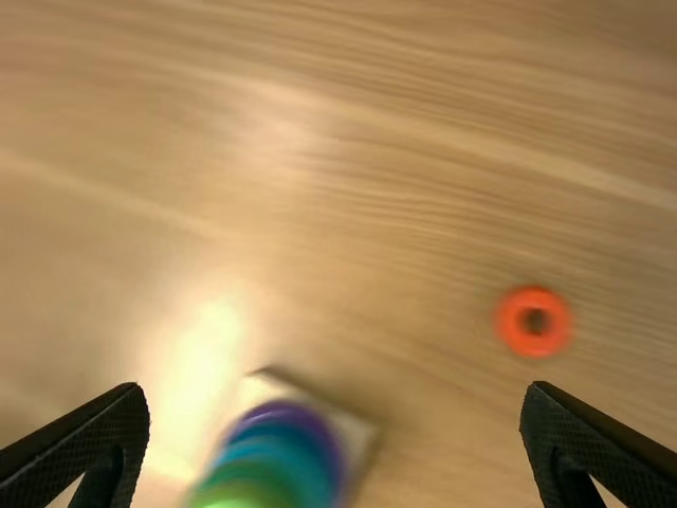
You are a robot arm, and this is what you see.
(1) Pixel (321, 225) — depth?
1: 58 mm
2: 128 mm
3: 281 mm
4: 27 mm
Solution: 3
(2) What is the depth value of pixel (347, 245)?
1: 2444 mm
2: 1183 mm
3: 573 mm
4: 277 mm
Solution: 4
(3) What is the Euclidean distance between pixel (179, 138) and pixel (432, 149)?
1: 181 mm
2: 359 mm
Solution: 1
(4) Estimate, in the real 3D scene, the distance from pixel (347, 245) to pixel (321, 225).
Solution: 22 mm
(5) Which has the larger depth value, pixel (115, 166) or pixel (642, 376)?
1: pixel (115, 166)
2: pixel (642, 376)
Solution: 1
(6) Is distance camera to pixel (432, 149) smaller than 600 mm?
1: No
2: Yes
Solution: 2
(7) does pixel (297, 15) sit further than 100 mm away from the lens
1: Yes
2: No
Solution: 1
